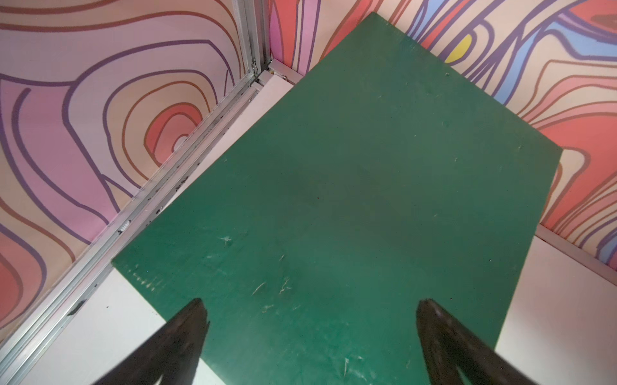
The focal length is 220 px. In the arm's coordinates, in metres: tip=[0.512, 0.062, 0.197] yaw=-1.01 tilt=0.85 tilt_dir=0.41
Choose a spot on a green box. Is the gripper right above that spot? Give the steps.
Green box: at (350, 166)
Where the gripper would land: (294, 299)
Offset right in the image ≈ 0.046 m
Offset up in the image ≈ 0.098 m
Image right, in the arm's axes = (cos(yaw), sin(yaw)) = (cos(-1.01), sin(-1.01)) = (0.532, -0.847)
Image up, in the arm's axes = (-sin(yaw), cos(yaw)) = (0.847, 0.532)
Move = offset right × image right + offset up × image up = 0.046 × (0.532, -0.847) + 0.098 × (0.847, 0.532) = (0.107, 0.013) m
New position = tip + move = (0.512, 0.062) + (0.107, 0.013) = (0.619, 0.075) m
Distance to move = √(0.107² + 0.013²) = 0.108 m
Lined up (within 0.02 m)? 0.108 ≥ 0.02, so no
